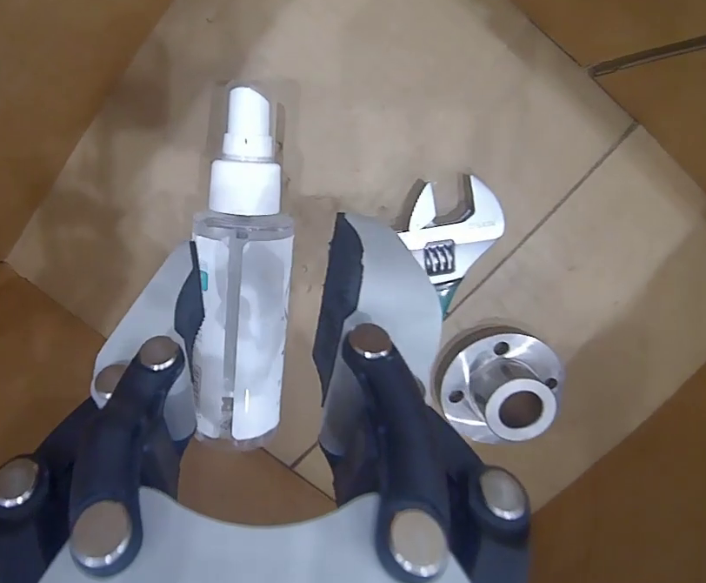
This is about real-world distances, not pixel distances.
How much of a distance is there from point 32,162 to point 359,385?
5.64 inches

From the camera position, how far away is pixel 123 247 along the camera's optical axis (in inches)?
6.70

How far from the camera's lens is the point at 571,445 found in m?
0.229

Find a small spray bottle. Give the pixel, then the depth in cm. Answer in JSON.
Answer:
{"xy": [245, 297], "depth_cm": 14.2}

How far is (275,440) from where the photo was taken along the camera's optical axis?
0.691 ft

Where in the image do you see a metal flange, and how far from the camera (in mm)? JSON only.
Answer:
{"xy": [497, 388], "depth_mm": 189}

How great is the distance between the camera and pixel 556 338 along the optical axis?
210mm

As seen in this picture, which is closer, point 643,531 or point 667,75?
point 667,75

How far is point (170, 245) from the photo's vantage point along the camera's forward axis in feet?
0.568

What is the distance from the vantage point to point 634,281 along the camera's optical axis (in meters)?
0.205

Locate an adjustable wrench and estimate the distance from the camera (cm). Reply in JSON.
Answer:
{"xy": [452, 228], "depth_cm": 17.9}

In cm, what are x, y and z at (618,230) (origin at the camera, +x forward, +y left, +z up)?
(19.7, -11.3, 2.7)

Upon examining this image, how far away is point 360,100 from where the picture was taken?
0.165 m

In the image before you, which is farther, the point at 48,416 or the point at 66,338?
the point at 66,338

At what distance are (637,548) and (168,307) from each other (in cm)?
21.7

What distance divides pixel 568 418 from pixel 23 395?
0.776ft

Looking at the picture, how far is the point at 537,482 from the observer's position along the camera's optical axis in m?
0.234

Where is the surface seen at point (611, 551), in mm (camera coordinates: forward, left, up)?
(203, -111, -112)

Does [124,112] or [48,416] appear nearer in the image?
[48,416]
